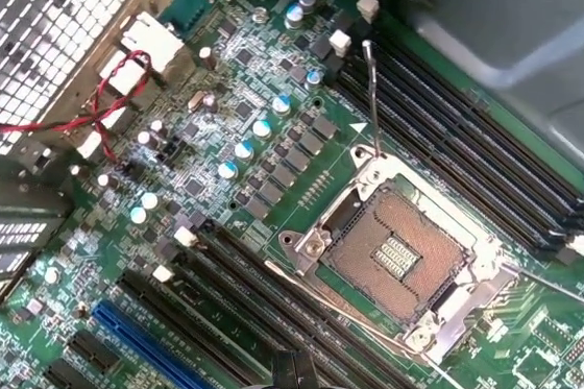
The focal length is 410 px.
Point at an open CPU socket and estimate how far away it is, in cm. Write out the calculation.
Location: (397, 246)
Edges: (333, 201), (467, 314)
Apparent span = √((467 - 333)² + (314 - 201)²) = 175 px
Physical span ≈ 8.4 cm
Distance from the camera = focal length × physical span / apparent span = 410 × 8.4 / 175 = 19.7 cm
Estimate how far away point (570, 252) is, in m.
0.185
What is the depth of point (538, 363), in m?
0.205
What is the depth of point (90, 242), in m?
0.213
